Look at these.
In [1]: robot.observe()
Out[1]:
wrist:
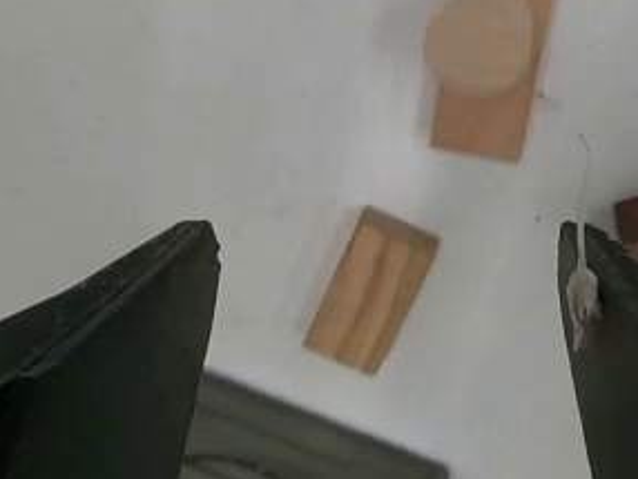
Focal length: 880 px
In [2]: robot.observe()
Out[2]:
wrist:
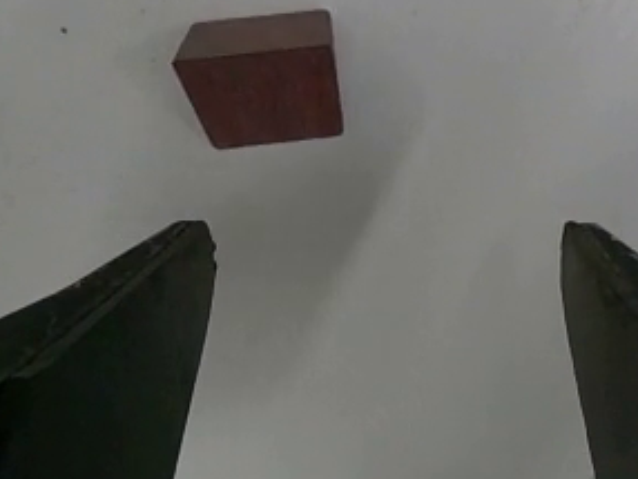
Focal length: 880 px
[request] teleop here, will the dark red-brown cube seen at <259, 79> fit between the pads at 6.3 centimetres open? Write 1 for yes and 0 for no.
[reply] 1
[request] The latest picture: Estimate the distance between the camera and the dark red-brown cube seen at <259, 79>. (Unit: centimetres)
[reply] About 17.3 centimetres from the camera.
